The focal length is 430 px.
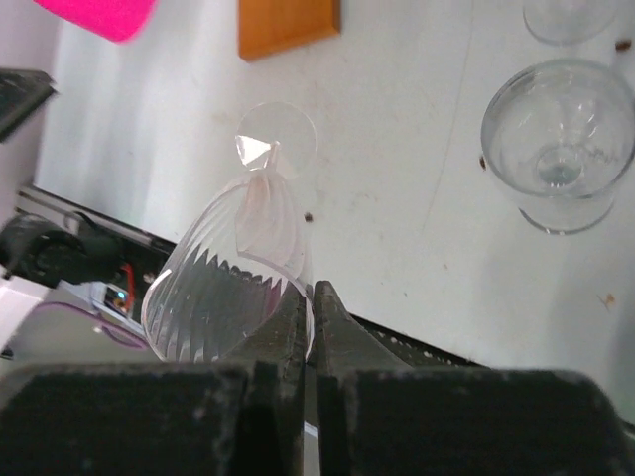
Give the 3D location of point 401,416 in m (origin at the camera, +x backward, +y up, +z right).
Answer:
(-0.031, -0.013, 0.006)

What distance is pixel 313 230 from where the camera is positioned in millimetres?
444

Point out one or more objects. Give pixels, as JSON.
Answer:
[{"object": "clear wine glass", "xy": [230, 268]}, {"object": "upright clear glass", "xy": [563, 139]}]

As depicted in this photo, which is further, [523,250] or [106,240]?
[106,240]

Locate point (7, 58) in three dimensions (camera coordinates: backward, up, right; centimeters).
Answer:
(-67.6, 29.1, -50.1)

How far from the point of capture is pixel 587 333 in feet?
1.06

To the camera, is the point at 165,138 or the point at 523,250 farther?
the point at 165,138

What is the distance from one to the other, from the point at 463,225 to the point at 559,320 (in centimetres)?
10.4

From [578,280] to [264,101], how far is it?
353 millimetres

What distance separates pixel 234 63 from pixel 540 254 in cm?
38.5

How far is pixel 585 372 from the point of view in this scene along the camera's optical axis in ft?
1.06

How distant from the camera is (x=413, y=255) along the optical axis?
391mm

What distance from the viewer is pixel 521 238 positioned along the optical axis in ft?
1.14

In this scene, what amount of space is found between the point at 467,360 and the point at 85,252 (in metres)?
0.45

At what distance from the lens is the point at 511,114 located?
0.16m

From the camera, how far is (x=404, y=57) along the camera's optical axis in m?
0.40

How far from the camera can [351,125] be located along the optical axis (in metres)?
0.42

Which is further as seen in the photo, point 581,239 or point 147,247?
point 147,247
